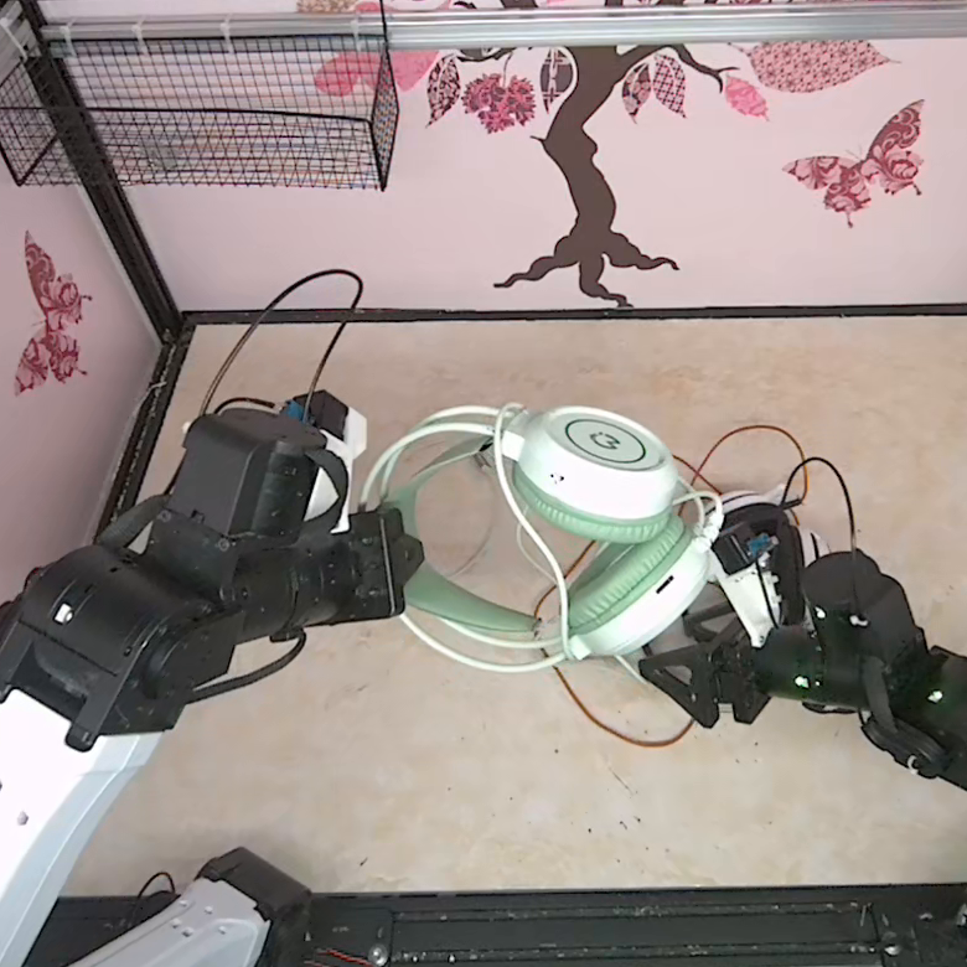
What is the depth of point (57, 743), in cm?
38.4
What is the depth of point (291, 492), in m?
0.466
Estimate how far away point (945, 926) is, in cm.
76.6
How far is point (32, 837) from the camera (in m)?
0.379
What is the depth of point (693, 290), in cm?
126.3
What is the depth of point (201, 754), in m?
0.873
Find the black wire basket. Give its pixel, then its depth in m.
(293, 114), 0.807 m
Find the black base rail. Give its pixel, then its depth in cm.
(694, 955), 76.8 cm
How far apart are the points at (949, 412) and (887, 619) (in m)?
0.592
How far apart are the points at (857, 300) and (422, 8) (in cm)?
68.8
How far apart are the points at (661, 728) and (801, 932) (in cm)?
20.4
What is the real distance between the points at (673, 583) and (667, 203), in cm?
72.5
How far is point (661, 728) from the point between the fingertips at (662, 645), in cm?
12.9
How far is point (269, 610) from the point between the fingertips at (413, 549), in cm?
17.8
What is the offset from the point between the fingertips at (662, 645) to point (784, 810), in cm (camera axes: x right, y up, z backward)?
11.6, -16.1, -3.2
